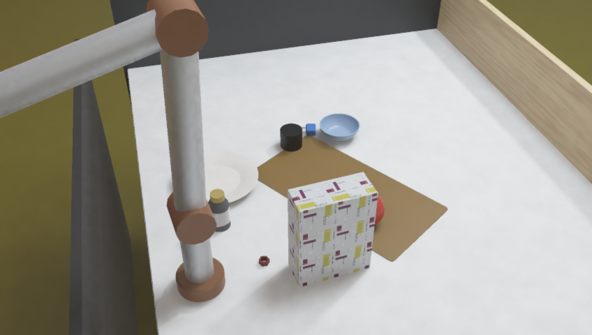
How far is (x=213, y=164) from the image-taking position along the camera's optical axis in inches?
57.48

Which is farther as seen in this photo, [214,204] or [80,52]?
[214,204]

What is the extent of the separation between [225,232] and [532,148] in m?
0.790

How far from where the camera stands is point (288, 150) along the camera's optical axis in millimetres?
1506

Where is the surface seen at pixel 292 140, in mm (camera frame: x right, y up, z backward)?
(-8, 65, -1487)

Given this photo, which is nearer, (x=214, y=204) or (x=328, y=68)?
(x=214, y=204)

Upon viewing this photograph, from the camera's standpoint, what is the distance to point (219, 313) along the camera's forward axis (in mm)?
1131

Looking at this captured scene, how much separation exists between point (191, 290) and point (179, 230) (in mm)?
158

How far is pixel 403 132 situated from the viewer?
1.572 meters

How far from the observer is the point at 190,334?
1.094 m

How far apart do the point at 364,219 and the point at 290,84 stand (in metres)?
0.730

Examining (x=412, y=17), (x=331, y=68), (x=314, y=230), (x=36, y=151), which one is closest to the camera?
(x=314, y=230)

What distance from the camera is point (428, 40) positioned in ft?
6.456

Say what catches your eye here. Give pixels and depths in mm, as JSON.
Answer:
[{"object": "bowl", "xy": [339, 126], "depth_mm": 1584}, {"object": "bottle", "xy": [220, 209], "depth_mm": 1256}, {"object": "box", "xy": [331, 228], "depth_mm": 1105}, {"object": "cylinder", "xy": [291, 137], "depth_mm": 1480}]

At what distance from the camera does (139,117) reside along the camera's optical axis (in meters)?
1.627

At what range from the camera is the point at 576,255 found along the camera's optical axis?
124.2cm

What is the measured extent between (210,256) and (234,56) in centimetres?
91.2

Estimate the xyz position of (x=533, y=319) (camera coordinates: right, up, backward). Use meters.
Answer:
(0.434, -0.277, -1.119)
